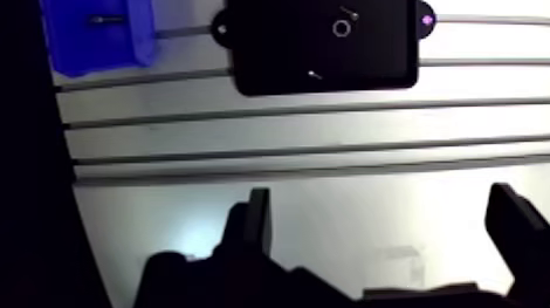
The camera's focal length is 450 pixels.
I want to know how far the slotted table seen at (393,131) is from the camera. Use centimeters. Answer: 51.3cm
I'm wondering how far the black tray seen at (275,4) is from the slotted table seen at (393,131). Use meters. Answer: 0.200m
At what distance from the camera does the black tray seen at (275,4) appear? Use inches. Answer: 18.1in
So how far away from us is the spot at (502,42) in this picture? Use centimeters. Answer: 46.2cm
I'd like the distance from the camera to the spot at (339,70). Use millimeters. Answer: 483mm
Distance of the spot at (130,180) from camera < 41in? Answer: yes
